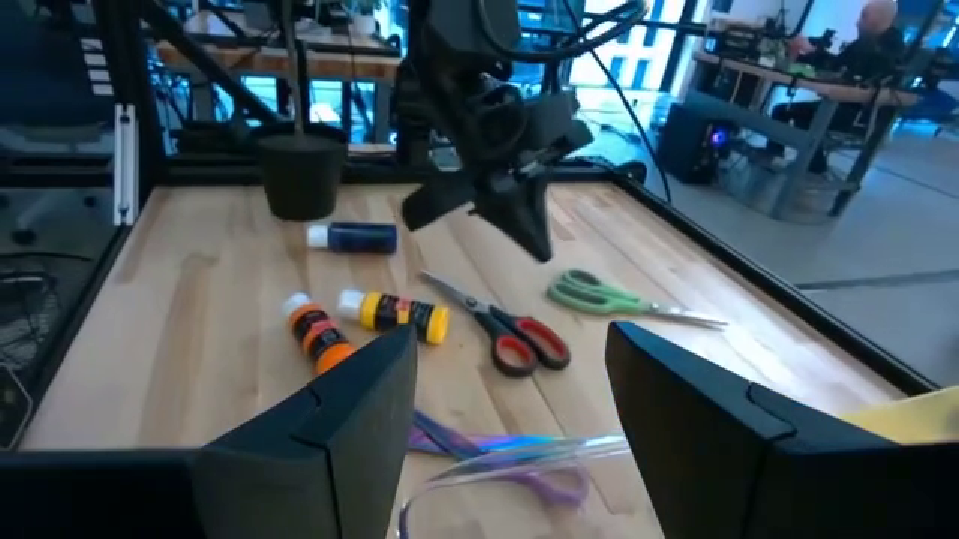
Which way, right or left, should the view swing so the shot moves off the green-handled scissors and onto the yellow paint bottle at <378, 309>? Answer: left
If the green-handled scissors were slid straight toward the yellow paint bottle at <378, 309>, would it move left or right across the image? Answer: left
